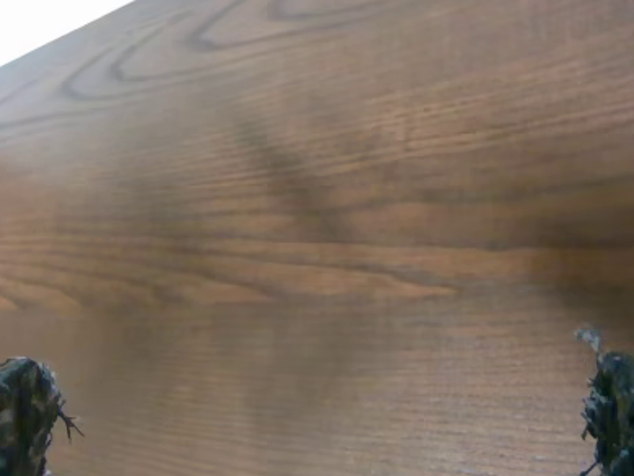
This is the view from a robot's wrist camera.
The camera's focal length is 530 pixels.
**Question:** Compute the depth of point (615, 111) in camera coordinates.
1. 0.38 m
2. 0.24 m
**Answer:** 2

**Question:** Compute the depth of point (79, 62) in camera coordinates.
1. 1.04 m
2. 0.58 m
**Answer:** 2

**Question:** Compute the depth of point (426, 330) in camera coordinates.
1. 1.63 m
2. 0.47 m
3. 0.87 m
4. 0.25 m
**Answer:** 4

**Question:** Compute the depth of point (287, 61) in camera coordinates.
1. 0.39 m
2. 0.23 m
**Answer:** 1

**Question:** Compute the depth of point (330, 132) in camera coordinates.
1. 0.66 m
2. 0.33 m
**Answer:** 2

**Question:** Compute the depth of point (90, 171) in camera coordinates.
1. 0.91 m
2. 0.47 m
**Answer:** 2

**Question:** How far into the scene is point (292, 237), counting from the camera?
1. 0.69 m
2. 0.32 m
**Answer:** 2

